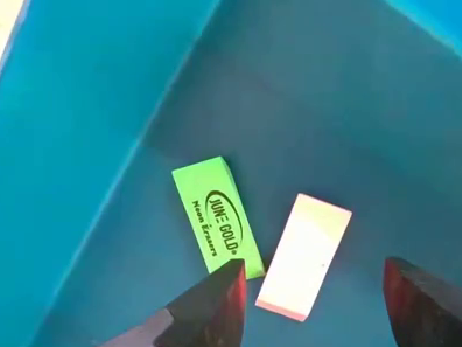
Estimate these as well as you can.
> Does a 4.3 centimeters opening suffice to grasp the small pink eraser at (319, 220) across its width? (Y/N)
Y
